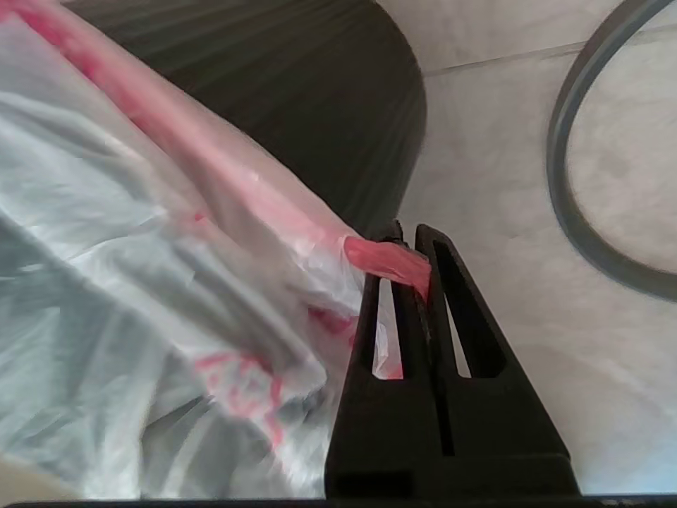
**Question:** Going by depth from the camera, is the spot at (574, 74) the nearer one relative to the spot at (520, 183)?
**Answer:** Yes.

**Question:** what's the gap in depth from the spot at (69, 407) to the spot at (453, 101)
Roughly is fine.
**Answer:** The distance from the camera to the spot at (453, 101) exceeds that to the spot at (69, 407) by 44 mm.

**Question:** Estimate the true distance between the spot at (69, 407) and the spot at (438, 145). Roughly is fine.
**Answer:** The spot at (438, 145) lies at a distance from the spot at (69, 407) of about 297 mm.

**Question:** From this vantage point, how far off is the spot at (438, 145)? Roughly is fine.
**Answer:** The camera is separated from the spot at (438, 145) by 343 mm.

